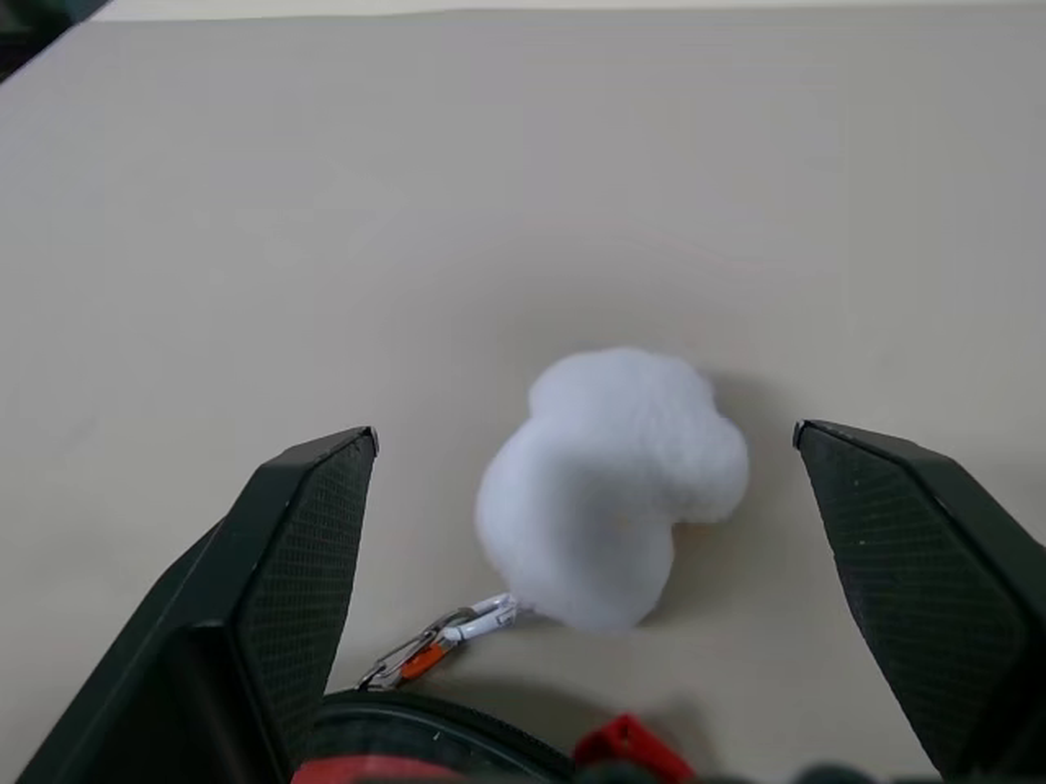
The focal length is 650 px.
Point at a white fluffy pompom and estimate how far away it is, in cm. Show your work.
Pixel: (615, 484)
Opposite edges: (514, 592), (695, 371)
Apparent size = √((695 − 514)² + (592 − 371)²) = 286 px
True size ≈ 6.8 cm
Depth = focal length × true size / apparent size = 650 × 6.8 / 286 = 15.5 cm
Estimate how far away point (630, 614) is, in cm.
14.3
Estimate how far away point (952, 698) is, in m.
0.067
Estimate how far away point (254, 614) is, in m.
0.062
